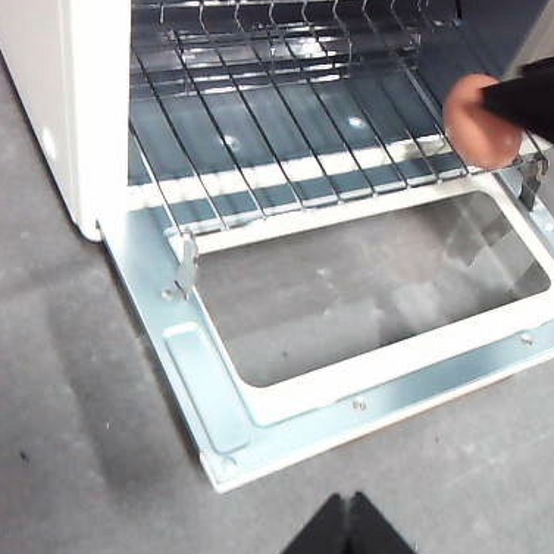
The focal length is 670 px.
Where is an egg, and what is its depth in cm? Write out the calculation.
Pixel: (487, 140)
Opposite edges: (459, 80), (500, 167)
Size in pixels = √((500 - 459)² + (167 - 80)²) = 96 px
Actual size ≈ 5.8 cm
Distance = focal length · actual size / size in pixels = 670 · 5.8 / 96 = 40.5 cm
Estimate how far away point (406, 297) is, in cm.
44.9
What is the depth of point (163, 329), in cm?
34.3
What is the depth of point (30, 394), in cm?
34.0
